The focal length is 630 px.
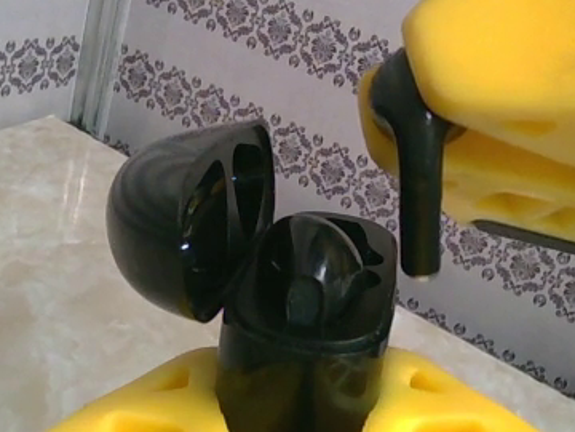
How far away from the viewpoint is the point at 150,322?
1.778ft

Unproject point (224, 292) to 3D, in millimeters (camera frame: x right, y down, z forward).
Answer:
(-8, 10, 82)

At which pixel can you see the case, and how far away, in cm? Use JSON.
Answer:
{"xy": [304, 328], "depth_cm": 7.1}

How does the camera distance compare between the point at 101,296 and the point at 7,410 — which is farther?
the point at 101,296

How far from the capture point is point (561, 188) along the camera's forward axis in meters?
0.097

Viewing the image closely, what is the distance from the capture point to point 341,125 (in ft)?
2.374

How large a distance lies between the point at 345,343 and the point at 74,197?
643mm

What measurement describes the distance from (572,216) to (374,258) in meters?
0.041

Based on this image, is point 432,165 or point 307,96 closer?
point 432,165

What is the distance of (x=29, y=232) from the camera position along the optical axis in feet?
1.958

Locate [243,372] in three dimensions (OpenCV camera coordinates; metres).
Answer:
(-0.005, 0.018, 0.073)

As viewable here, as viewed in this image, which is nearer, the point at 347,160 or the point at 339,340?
the point at 339,340

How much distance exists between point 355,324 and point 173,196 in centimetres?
2.5

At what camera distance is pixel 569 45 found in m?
0.073

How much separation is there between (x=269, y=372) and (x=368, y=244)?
0.030m

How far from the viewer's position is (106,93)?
85.6cm

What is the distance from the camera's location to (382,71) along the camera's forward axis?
0.087 metres

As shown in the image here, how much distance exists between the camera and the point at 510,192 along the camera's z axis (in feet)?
0.336
